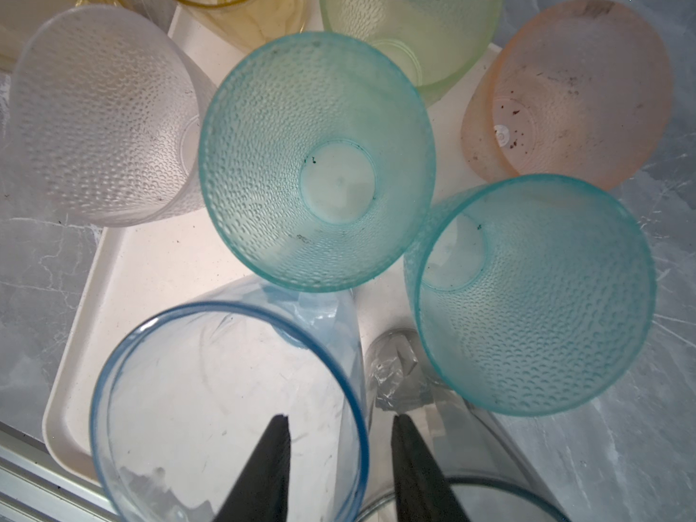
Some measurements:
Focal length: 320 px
Measured from the camera, point 28,126 is 4.8 inches away.
Measured from the camera, point 613,401 is 9.4 inches away.
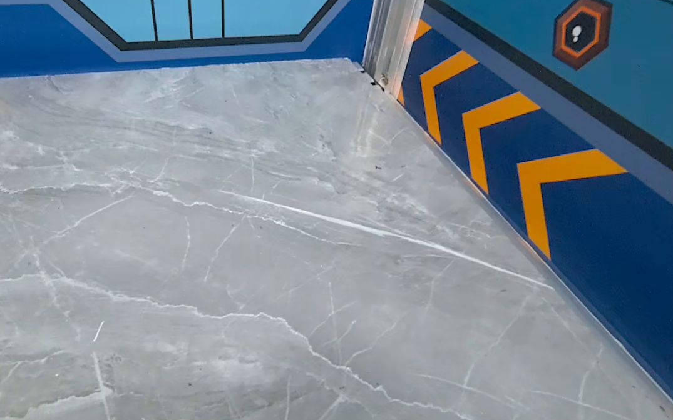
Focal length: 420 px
Measured from the camera, point 59,170 is 11.4 inches away.
Measured from the camera, point 499,232 is 12.7 inches away.
